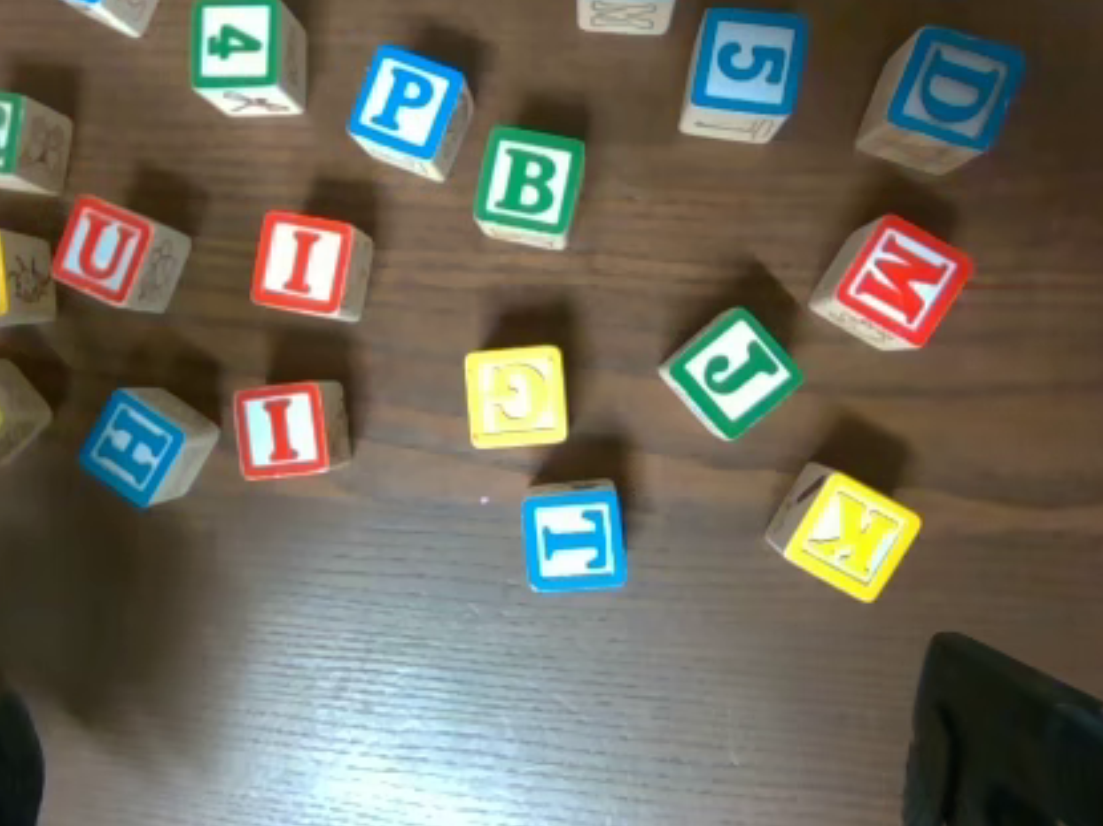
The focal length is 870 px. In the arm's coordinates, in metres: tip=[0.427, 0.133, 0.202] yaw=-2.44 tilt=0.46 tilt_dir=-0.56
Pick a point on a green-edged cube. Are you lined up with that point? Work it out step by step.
Green-edged cube: pixel (732, 373)
Where the gripper would land: (534, 534)
Offset right in the picture: about 0.060 m
Offset up in the picture: about 0.050 m
Picture right, in the arm's axes = (cos(yaw), sin(yaw)) = (cos(-2.44), sin(-2.44)) = (-0.764, -0.645)
Picture up, in the arm's axes = (-sin(yaw), cos(yaw)) = (0.645, -0.764)
Move = offset right * picture right + offset up * picture up = 0.060 * (-0.764, -0.645) + 0.050 * (0.645, -0.764) = (-0.014, -0.077) m
Target = tip + move = (0.427, 0.133) + (-0.014, -0.077) = (0.413, 0.056) m
Distance to move = sqrt((-0.014)^2 + (-0.077)^2) = 0.078 m
Lined up (within 0.02 m)? 0.078 >= 0.02, so no
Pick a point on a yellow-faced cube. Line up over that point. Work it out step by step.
Yellow-faced cube: pixel (519, 418)
Where the gripper would land: (534, 534)
Offset right in the picture: about -0.004 m
Offset up in the picture: about 0.037 m
Picture right, in the arm's axes = (cos(yaw), sin(yaw)) = (cos(-2.44), sin(-2.44)) = (-0.764, -0.645)
Picture up, in the arm's axes = (-sin(yaw), cos(yaw)) = (0.645, -0.764)
Move = offset right * picture right + offset up * picture up = -0.004 * (-0.764, -0.645) + 0.037 * (0.645, -0.764) = (0.027, -0.026) m
Target = tip + move = (0.427, 0.133) + (0.027, -0.026) = (0.454, 0.107) m
Distance to move = sqrt(0.027^2 + (-0.026)^2) = 0.037 m
Already lined up (within 0.02 m)? 0.037 >= 0.02, so no
